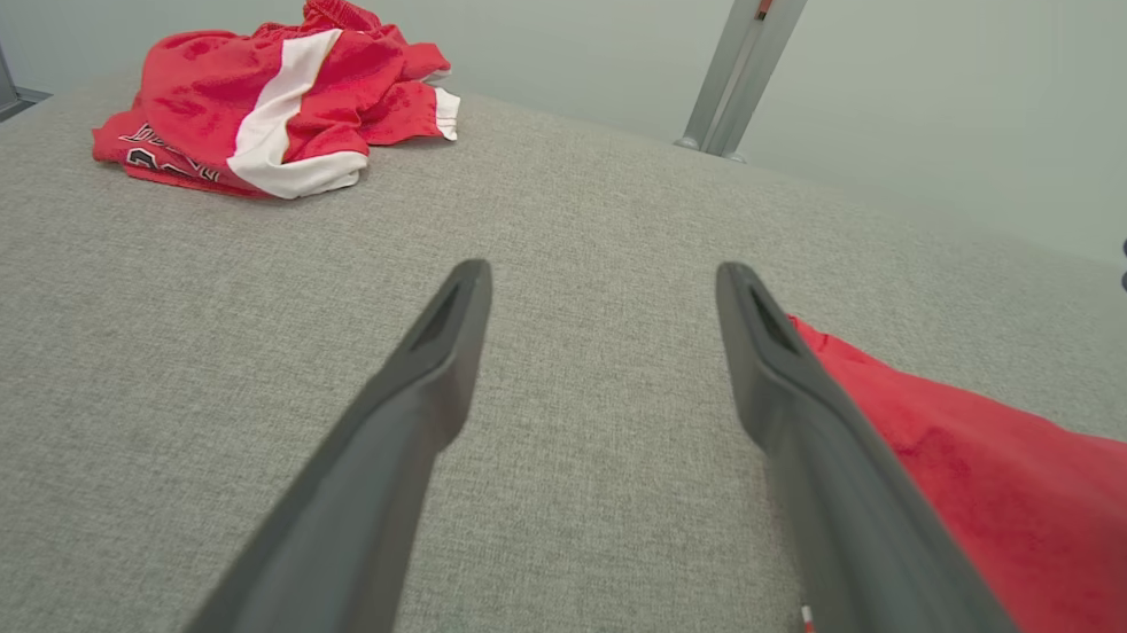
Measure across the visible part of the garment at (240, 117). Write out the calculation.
True span ≈ 22.6 cm
Endpoints: (115, 161), (438, 49)
Apparent span = √((438 − 115)² + (161 − 49)²) = 342 px
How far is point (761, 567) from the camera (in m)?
0.20
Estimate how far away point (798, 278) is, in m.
0.34
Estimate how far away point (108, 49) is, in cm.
73.6
